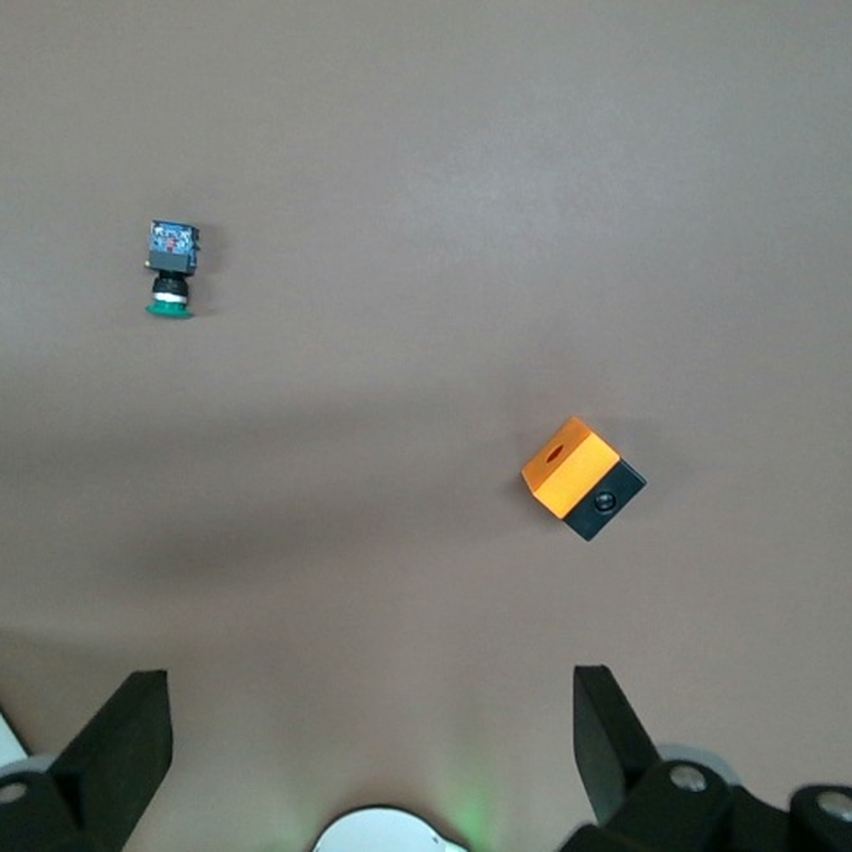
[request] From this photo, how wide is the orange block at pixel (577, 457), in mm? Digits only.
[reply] 70
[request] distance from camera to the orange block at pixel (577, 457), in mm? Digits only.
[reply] 563
